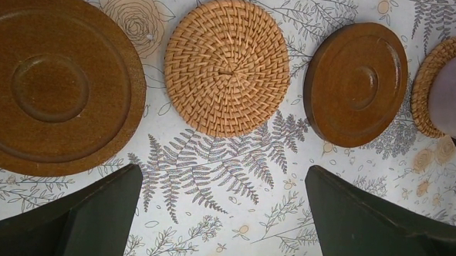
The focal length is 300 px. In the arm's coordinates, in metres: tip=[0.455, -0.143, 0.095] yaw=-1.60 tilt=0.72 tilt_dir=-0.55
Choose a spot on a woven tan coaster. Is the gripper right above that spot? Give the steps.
Woven tan coaster: pixel (426, 88)
Spot straight below the gripper: (180, 131)
Gap right in the picture ≈ 0.250 m
Gap up in the picture ≈ 0.022 m
Picture right, in the arm's axes = (cos(yaw), sin(yaw)) = (cos(-1.60), sin(-1.60)) = (-0.029, -1.000)
Picture up, in the arm's axes = (-sin(yaw), cos(yaw)) = (1.000, -0.029)
Move = gap right * picture right + gap up * picture up = 0.250 * (-0.029, -1.000) + 0.022 * (1.000, -0.029) = (0.015, -0.251) m
Goal = tip + move = (0.455, -0.143) + (0.015, -0.251) = (0.470, -0.394) m
Length of the move = sqrt(0.015^2 + (-0.251)^2) = 0.251 m
Lined up (within 0.02 m)? 0.251 >= 0.02, so no
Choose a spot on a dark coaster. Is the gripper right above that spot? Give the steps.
Dark coaster: pixel (55, 82)
Spot straight below the gripper: (180, 131)
Gap right in the picture ≈ -0.076 m
Gap up in the picture ≈ 0.040 m
Picture right, in the arm's axes = (cos(yaw), sin(yaw)) = (cos(-1.60), sin(-1.60)) = (-0.029, -1.000)
Picture up, in the arm's axes = (-sin(yaw), cos(yaw)) = (1.000, -0.029)
Move = gap right * picture right + gap up * picture up = -0.076 * (-0.029, -1.000) + 0.040 * (1.000, -0.029) = (0.042, 0.075) m
Goal = tip + move = (0.455, -0.143) + (0.042, 0.075) = (0.497, -0.068) m
Length of the move = sqrt(0.042^2 + 0.075^2) = 0.086 m
Lined up (within 0.02 m)? 0.086 >= 0.02, so no
